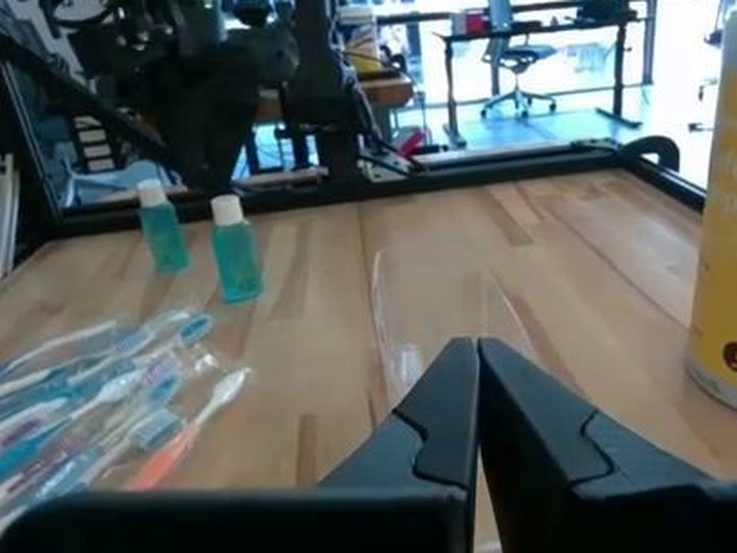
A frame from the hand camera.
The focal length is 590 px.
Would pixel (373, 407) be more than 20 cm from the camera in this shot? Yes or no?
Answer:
Yes.
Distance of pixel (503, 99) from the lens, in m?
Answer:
It's roughly 4.333 m from the lens.
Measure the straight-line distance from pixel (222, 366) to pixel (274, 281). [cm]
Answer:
Around 13.8 cm.
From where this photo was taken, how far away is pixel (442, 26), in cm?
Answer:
That's 425.6 cm.
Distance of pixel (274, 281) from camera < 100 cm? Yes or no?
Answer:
Yes.
